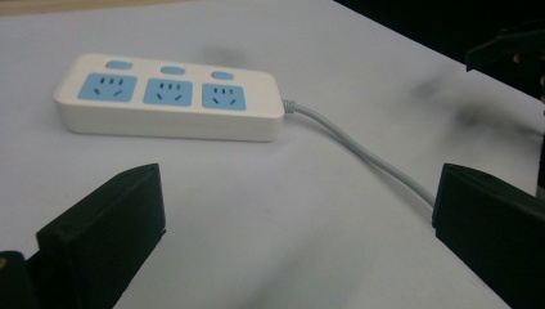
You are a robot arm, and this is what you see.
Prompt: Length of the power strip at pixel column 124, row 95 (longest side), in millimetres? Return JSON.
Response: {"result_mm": 166}

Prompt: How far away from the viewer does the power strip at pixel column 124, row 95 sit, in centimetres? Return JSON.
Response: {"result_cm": 20.1}

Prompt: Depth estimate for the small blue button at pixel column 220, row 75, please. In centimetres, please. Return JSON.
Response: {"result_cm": 24.7}

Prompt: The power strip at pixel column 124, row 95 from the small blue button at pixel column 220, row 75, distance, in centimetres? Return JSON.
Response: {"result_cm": 8.2}

